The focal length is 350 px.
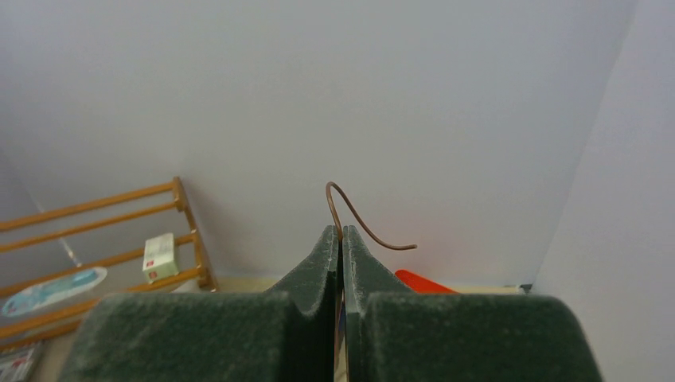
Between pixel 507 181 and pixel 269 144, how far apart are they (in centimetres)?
47.0

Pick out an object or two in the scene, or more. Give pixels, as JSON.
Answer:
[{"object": "thin brown strand", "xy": [360, 221]}]

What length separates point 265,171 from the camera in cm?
70.5

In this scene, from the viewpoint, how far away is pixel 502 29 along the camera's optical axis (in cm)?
52.9

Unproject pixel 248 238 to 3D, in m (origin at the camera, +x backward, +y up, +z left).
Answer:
(-0.815, -0.098, 0.224)

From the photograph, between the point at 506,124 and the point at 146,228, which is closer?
the point at 506,124

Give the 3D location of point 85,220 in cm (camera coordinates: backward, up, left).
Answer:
(-65.7, -4.6, 49.7)

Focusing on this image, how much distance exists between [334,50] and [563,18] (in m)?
0.351

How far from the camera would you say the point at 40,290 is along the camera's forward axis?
655mm

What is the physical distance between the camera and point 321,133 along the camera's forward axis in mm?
650

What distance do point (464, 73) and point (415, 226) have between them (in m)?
0.328

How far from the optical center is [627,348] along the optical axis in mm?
507

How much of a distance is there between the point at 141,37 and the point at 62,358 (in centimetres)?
65.9

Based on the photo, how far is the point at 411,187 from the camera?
70.0 centimetres

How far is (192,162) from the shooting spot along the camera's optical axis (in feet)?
2.322

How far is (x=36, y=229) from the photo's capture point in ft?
2.110

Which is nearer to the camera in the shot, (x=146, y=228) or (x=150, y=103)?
(x=150, y=103)

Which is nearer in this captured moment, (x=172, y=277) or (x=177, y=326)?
(x=177, y=326)
